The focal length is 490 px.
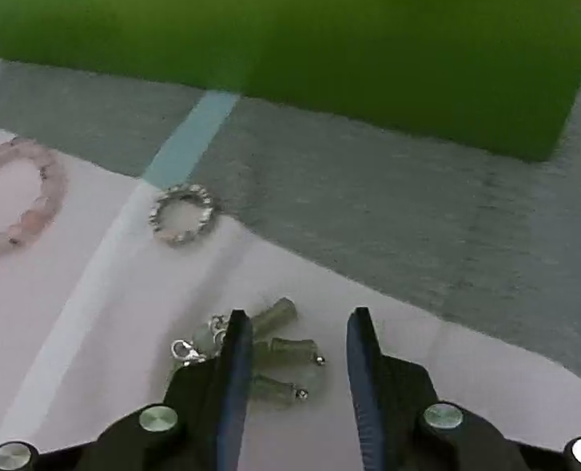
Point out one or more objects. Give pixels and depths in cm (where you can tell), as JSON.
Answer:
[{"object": "green box", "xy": [293, 17], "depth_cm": 13.3}, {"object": "small silver ring", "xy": [185, 214]}, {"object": "pink bead bracelet", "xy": [9, 199]}]

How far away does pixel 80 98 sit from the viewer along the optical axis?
19.6 centimetres

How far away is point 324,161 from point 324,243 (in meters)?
0.030

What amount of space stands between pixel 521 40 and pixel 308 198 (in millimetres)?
80

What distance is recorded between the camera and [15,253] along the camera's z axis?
16.5 centimetres

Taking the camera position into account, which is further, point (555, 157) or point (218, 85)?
point (218, 85)

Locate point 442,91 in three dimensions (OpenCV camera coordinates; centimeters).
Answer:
(4.5, -4.2, 13.7)

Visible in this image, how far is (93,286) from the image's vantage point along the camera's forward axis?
154 mm

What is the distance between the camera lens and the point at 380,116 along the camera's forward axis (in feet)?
0.521

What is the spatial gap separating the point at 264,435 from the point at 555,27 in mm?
128

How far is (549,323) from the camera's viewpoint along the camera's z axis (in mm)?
124

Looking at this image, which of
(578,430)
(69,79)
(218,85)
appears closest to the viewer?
(578,430)

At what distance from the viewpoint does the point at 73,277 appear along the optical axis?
15.6cm

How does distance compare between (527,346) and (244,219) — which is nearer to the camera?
(527,346)

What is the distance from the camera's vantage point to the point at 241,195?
0.525ft

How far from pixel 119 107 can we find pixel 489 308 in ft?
0.516

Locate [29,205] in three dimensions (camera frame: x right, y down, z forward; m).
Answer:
(-0.102, -0.010, 0.174)

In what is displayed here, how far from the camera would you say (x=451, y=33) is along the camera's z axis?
0.378 feet
